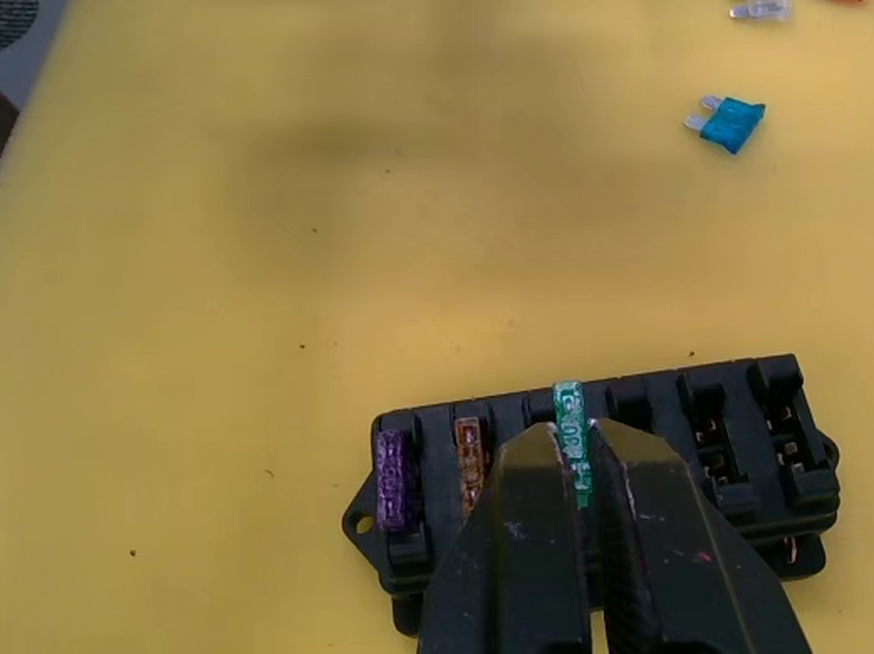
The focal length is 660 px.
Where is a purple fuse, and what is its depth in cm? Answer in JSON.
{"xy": [395, 468], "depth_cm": 13.4}
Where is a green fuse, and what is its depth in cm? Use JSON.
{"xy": [567, 393], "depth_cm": 12.3}
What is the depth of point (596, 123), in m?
0.205
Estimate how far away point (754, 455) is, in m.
0.137
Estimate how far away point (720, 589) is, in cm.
6.4
